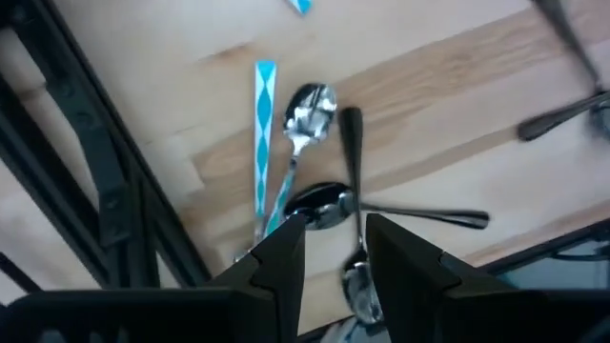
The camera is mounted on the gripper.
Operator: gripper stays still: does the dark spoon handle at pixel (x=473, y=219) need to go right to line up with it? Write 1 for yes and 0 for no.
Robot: 0
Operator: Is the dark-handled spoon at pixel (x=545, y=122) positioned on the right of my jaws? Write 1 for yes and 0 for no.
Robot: 1
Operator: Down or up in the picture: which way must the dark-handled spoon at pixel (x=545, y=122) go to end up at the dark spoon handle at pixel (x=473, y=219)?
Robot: Down.
